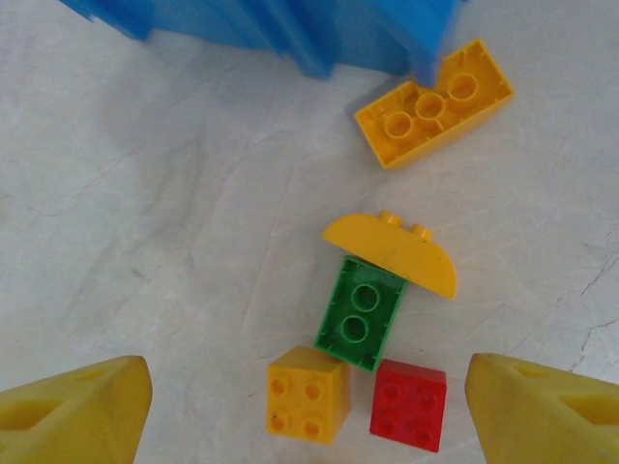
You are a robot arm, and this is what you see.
Question: If the box drawn around the curved yellow brick seen at (407, 253) is expanded until it covers the yellow-orange brick seen at (308, 382) too, which vertical edge of the box stays where it was, the right or left one?
[1] left
[2] right
Answer: 2

Question: If a person looks straight into the lens, is the yellow-orange brick seen at (308, 382) on their left side relative to the curved yellow brick seen at (407, 253)?
[1] no
[2] yes
Answer: 1

